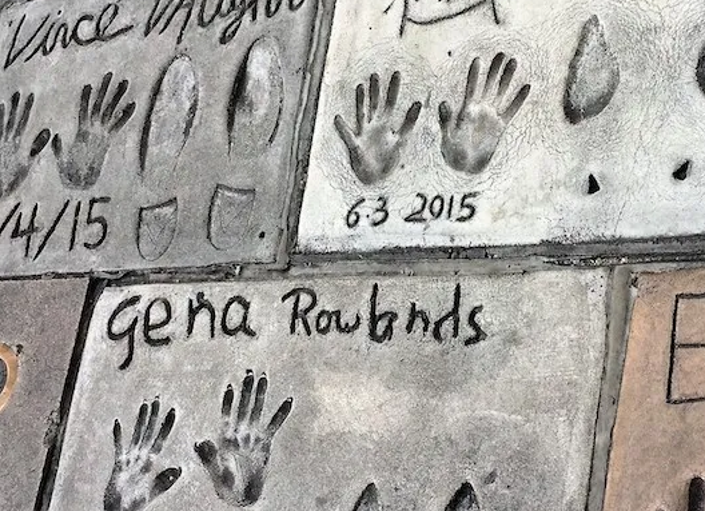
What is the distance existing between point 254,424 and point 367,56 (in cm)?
43

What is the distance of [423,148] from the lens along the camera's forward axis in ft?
4.35

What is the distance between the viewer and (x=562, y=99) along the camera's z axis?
1.24m

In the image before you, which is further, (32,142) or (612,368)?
(32,142)

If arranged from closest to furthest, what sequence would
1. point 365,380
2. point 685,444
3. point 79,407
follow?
point 685,444 → point 365,380 → point 79,407

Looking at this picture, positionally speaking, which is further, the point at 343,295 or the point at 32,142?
the point at 32,142

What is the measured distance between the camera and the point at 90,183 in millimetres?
1621

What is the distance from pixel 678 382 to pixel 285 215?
52cm

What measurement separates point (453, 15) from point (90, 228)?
21.5 inches

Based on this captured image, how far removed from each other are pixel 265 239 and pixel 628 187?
17.4 inches

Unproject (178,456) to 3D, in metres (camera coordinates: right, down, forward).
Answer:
(-0.19, 0.22, 1.39)

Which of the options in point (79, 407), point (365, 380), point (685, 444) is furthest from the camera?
point (79, 407)

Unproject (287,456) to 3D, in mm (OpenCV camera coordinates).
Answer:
(-65, 207, 1304)

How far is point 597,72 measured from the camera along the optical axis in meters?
1.22

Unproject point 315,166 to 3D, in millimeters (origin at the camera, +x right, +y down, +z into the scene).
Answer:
(-40, -101, 1409)

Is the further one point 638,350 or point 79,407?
point 79,407

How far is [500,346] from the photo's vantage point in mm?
1195

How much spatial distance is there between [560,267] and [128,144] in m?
0.65

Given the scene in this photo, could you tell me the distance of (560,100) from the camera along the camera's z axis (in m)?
1.24

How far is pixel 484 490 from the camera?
45.7 inches

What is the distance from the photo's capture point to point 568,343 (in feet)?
3.77

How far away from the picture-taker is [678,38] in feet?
3.87

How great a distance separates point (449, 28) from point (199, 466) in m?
0.55
